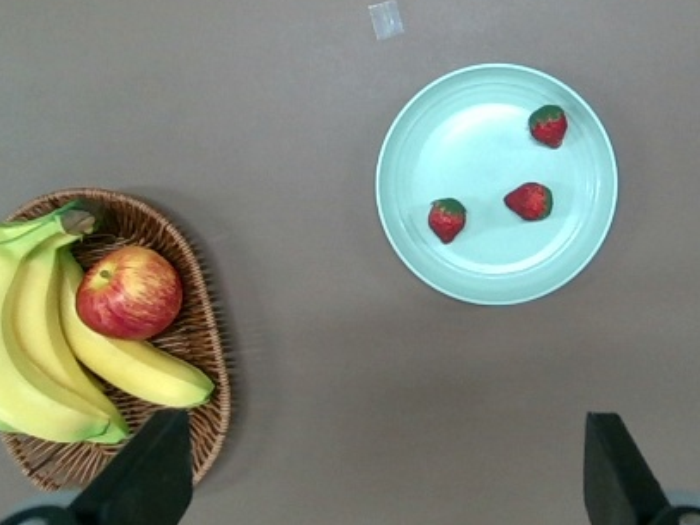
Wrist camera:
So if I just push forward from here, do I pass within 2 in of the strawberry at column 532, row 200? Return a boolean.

false

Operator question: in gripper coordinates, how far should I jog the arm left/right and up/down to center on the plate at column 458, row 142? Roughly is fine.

0.03 m right / 0.05 m up

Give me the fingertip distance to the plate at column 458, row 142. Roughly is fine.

0.41 m

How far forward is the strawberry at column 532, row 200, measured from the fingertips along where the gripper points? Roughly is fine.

0.38 m

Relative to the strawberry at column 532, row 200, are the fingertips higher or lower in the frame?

lower

